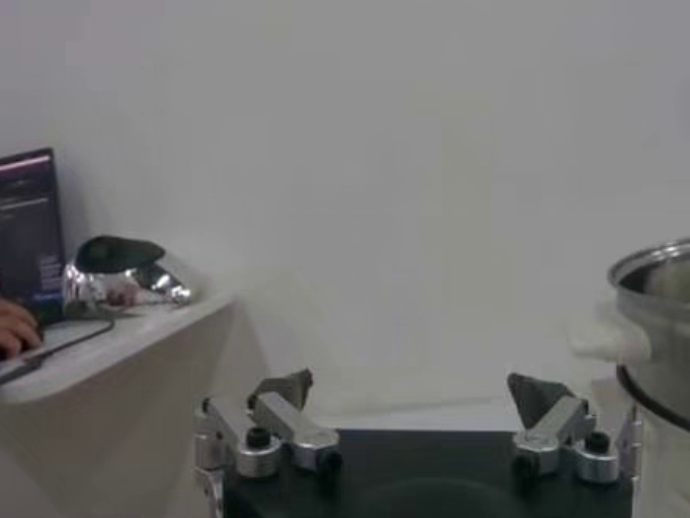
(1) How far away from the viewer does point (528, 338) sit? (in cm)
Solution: 68.4 cm.
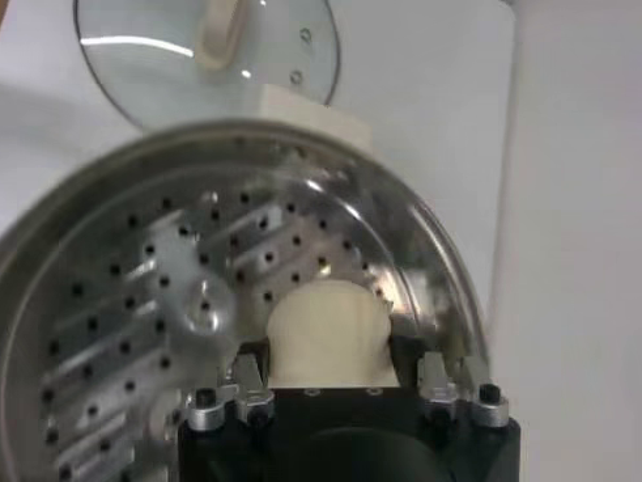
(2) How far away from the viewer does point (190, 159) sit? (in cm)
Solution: 27.2 cm.
